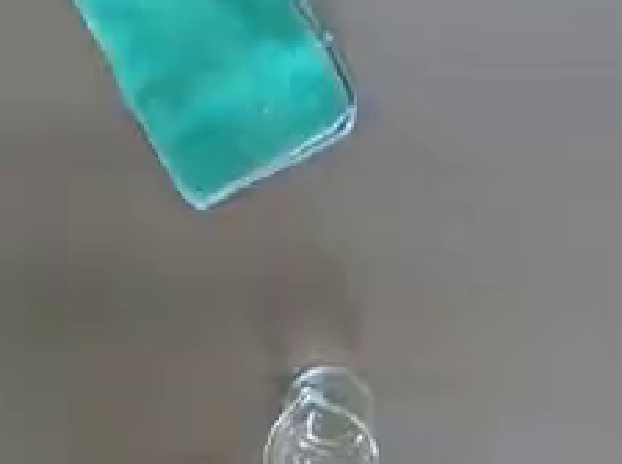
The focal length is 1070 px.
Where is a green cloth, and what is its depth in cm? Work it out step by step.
Location: (203, 23)
Opposite edges: (123, 95), (306, 3)
Span in the image = √((306 - 123)² + (95 - 3)²) = 205 px
Physical span ≈ 11.4 cm
Depth = focal length × physical span / span in the image = 1070 × 11.4 / 205 = 59.5 cm
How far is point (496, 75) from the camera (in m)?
0.61
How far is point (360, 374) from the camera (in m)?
0.62
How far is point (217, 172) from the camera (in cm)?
60.2
